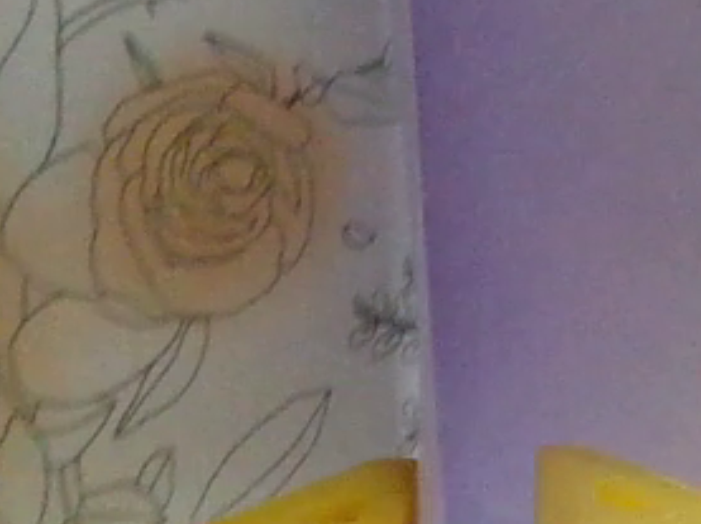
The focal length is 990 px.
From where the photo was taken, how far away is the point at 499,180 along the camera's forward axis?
0.393ft

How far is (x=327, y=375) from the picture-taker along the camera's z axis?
0.119 meters

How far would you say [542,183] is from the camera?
4.62 inches

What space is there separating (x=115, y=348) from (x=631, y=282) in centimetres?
5.8

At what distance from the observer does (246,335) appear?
11.2cm

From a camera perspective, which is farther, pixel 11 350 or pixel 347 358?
pixel 347 358

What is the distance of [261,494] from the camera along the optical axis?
0.380 feet

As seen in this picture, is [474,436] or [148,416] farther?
[474,436]

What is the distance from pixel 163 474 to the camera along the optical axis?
0.108m

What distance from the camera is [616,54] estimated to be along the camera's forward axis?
0.109 m

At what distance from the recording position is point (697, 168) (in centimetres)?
10.8

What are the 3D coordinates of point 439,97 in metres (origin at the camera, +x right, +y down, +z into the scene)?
(0.011, -0.020, 0.121)

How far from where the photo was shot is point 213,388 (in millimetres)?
110

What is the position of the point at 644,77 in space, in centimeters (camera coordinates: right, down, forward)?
(3.3, -2.1, 10.8)

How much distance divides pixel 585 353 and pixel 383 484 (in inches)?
1.70

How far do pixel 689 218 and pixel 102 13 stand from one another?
0.067 m

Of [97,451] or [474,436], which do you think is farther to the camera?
[474,436]

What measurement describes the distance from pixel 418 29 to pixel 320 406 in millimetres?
47

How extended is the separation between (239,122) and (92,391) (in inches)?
1.22

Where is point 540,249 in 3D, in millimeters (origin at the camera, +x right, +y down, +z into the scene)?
(23, -2, 119)
